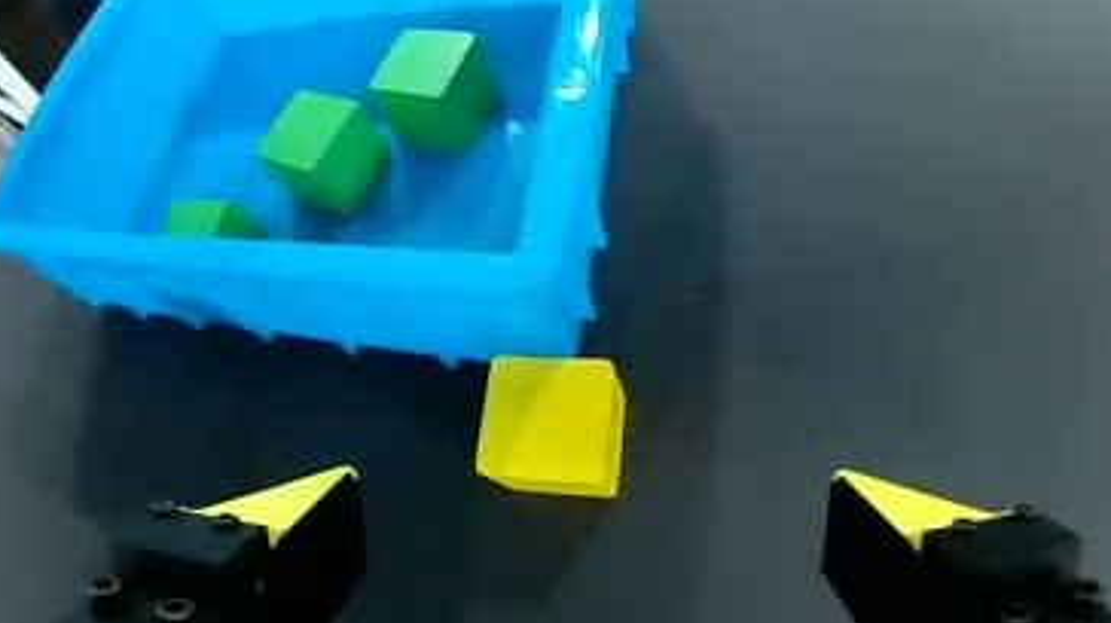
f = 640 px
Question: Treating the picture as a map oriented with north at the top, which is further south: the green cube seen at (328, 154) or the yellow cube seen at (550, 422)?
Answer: The yellow cube

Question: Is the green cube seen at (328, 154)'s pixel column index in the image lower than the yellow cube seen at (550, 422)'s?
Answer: Yes

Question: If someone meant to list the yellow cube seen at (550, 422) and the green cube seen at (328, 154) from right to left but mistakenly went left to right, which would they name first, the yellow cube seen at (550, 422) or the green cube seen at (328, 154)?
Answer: The green cube

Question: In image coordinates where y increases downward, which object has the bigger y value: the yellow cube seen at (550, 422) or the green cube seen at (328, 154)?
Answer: The yellow cube

